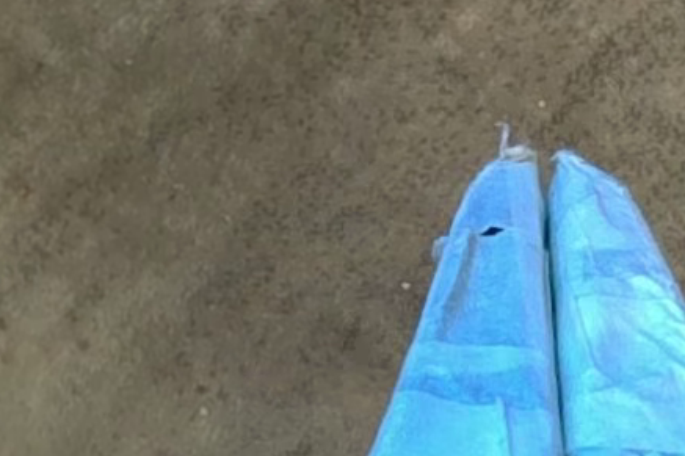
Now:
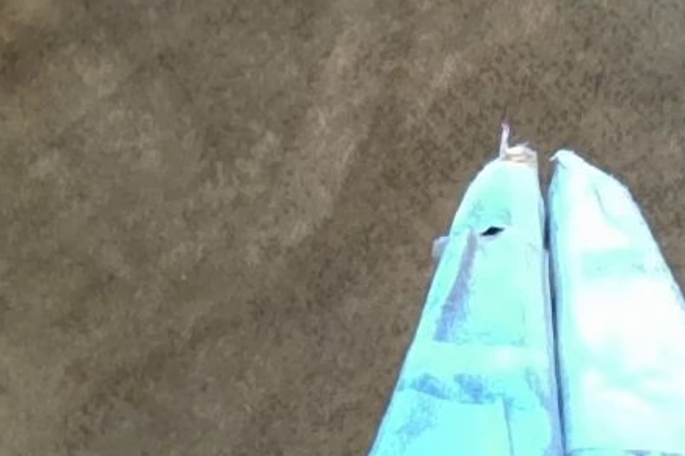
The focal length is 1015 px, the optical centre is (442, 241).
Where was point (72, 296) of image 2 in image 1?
out of view
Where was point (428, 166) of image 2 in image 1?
out of view
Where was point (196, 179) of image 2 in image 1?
out of view
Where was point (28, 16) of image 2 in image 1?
out of view
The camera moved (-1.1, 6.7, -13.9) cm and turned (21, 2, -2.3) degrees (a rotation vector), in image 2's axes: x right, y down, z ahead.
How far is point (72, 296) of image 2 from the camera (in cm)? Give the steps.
In image 1: out of view, so can't triangulate
Estimated depth ~ 63.3 cm
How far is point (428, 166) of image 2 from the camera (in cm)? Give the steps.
In image 1: out of view, so can't triangulate
Estimated depth ~ 65.1 cm
